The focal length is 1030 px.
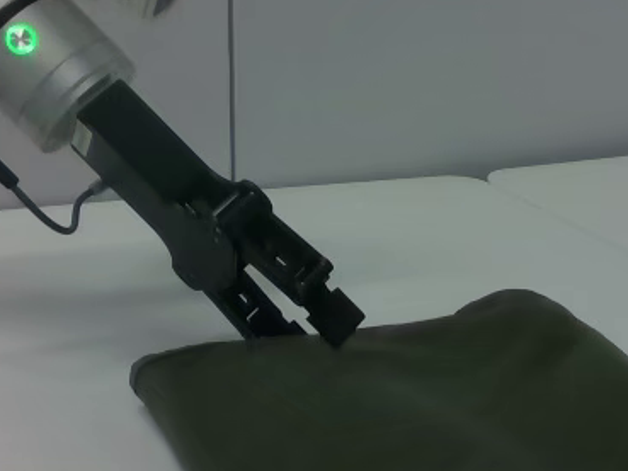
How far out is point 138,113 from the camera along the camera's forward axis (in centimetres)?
47.2

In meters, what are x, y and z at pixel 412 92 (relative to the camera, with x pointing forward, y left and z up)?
(0.844, -0.081, 0.118)

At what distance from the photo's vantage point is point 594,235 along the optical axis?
714 millimetres

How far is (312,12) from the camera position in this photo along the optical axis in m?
0.791

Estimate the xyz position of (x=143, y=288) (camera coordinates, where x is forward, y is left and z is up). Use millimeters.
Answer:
(614, 101, -31)

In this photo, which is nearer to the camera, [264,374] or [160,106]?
[264,374]

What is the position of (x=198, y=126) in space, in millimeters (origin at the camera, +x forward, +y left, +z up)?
(791, 88, 83)

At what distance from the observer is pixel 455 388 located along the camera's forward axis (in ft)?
1.556

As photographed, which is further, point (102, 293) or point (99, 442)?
point (102, 293)

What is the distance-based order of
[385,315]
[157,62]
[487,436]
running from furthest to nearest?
1. [157,62]
2. [385,315]
3. [487,436]

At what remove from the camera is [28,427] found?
0.458m

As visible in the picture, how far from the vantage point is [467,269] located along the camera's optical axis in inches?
25.57

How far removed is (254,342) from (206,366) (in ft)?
0.109

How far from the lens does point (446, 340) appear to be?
1.752 ft

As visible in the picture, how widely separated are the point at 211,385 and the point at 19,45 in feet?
0.564

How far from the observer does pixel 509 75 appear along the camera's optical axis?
2.859 feet

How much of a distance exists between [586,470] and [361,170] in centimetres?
47.3

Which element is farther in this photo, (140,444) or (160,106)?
(160,106)

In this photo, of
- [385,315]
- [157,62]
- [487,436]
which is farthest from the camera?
[157,62]

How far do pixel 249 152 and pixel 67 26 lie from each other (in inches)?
13.91

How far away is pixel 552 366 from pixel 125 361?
0.212 m

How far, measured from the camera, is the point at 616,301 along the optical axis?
597mm

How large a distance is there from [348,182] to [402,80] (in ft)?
0.309
